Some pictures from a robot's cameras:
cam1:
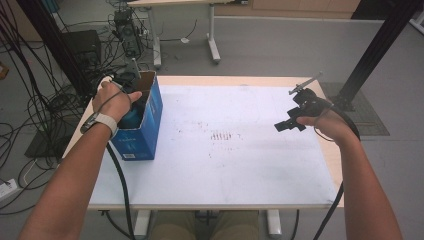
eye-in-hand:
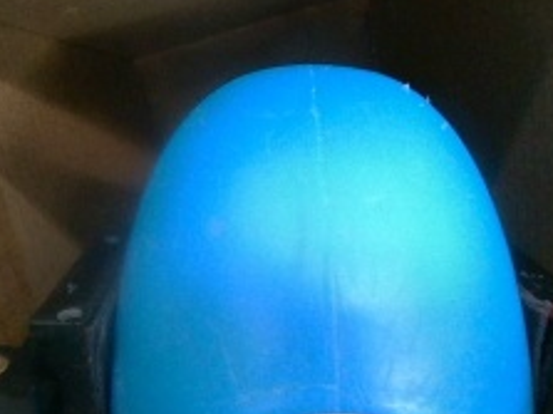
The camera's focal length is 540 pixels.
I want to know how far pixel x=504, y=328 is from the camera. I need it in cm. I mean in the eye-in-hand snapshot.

Approx. 7.3 cm

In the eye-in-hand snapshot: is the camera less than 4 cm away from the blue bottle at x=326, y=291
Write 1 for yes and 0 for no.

0

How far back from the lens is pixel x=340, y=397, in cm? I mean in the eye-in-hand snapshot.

Approx. 6.2 cm

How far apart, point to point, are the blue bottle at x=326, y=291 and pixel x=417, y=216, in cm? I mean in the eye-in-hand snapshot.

Approx. 1.7 cm

